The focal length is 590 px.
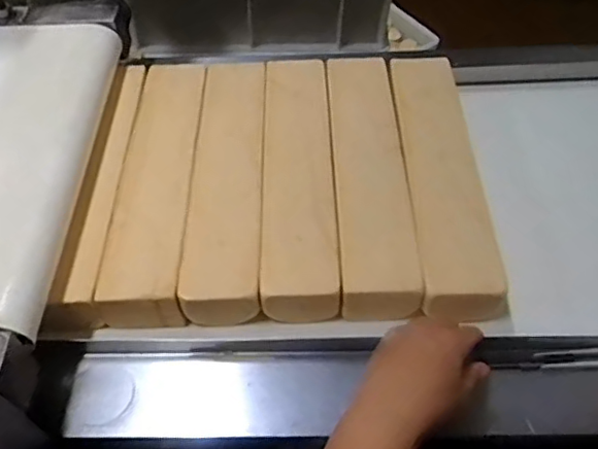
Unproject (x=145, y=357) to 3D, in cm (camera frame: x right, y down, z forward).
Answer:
(-14.4, 12.6, 55.6)

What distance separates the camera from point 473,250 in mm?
586

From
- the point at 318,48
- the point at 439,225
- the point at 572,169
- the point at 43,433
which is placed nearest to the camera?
the point at 43,433

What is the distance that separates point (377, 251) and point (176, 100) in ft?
1.107

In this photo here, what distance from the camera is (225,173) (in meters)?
0.648

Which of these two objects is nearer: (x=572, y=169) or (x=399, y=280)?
(x=399, y=280)

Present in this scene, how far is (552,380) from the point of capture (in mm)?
545

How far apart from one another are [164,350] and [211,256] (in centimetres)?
9.9

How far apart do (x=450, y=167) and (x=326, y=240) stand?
16.7cm

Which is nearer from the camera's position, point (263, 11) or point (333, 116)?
point (333, 116)

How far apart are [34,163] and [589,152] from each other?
783mm

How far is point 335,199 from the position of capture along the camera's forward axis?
2.043ft

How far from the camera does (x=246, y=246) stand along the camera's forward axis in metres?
0.579

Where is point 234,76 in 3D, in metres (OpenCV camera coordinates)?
(-0.084, -0.193, 0.770)

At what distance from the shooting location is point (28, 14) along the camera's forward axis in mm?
763

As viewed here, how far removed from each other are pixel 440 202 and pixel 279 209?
16.7 cm

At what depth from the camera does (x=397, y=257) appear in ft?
1.872

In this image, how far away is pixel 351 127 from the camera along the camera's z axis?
687 millimetres

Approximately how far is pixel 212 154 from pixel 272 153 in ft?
0.224

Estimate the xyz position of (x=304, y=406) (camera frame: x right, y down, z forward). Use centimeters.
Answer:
(0.5, 16.4, 53.2)

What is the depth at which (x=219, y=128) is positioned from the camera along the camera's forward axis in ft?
2.331

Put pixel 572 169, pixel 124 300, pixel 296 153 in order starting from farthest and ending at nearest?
1. pixel 572 169
2. pixel 296 153
3. pixel 124 300

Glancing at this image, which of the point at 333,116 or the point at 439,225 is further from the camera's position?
the point at 333,116
